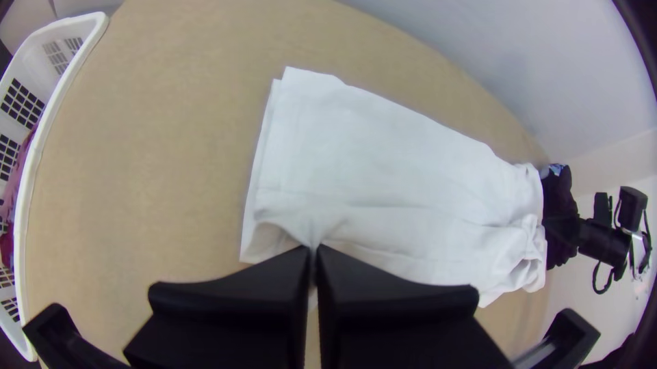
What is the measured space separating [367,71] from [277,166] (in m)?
0.184

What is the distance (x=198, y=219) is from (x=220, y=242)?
2.9 centimetres

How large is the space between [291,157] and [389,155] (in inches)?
4.28

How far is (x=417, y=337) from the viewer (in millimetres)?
39

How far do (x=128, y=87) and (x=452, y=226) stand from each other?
0.404m

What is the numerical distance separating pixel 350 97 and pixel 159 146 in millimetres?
200

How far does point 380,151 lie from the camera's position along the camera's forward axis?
24.4cm

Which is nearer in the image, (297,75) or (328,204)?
(328,204)

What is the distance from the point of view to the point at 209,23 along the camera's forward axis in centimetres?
22.4

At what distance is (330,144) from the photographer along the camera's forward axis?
22.8 cm

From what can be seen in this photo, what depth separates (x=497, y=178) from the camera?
29.4 centimetres

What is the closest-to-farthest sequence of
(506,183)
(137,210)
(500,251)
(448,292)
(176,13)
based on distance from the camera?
(448,292)
(137,210)
(176,13)
(500,251)
(506,183)

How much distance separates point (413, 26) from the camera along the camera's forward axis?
33.0 centimetres

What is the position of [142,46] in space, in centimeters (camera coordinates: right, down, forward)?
(-20.9, -17.6, 19.4)

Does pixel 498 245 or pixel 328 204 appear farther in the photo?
pixel 498 245

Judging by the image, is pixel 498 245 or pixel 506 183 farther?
pixel 506 183

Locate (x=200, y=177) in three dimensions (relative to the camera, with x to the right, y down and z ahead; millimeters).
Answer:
(-101, -11, 198)

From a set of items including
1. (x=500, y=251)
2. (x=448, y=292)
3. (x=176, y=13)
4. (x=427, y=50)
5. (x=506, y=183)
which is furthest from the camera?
(x=427, y=50)

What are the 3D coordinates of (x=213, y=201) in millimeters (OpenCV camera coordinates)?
(-88, 11, 198)

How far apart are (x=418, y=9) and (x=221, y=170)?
1.342 ft

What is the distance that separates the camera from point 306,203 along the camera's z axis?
0.195 meters

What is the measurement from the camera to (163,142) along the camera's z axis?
0.627ft

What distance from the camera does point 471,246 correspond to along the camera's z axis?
0.250 meters
